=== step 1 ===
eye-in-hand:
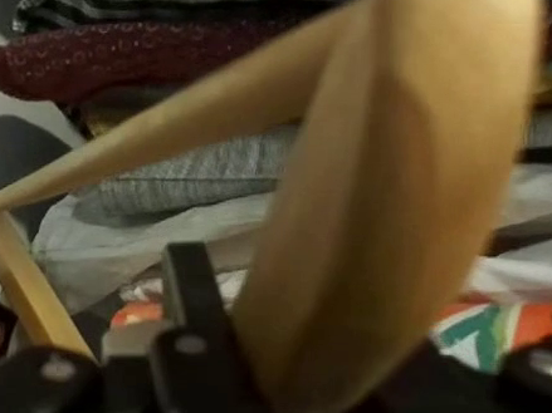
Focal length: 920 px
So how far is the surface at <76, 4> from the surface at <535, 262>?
19.4 cm
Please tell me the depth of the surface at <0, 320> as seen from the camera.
49.3 cm
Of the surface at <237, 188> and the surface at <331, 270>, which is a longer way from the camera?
the surface at <237, 188>
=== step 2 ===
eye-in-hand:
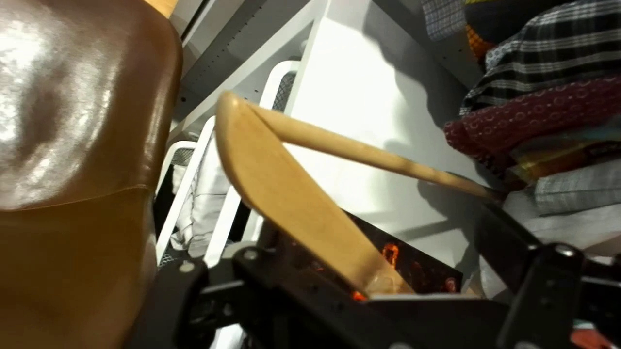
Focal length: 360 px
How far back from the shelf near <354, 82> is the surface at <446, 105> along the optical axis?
6.2 cm
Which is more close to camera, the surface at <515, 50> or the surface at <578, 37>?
the surface at <578, 37>
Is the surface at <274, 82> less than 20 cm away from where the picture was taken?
no
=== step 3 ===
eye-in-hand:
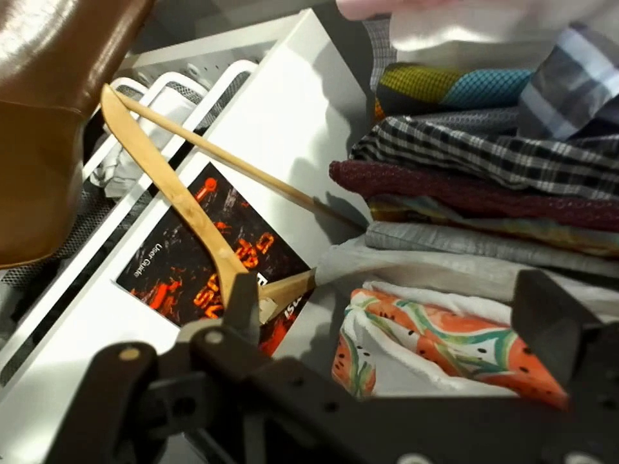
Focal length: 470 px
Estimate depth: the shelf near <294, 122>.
50.6 cm
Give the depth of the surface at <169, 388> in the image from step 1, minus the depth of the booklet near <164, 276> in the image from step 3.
-34.4 cm
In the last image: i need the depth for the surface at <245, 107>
46.8 cm
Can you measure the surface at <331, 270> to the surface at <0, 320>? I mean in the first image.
42.6 cm
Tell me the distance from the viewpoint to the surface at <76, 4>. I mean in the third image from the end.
36.1 cm
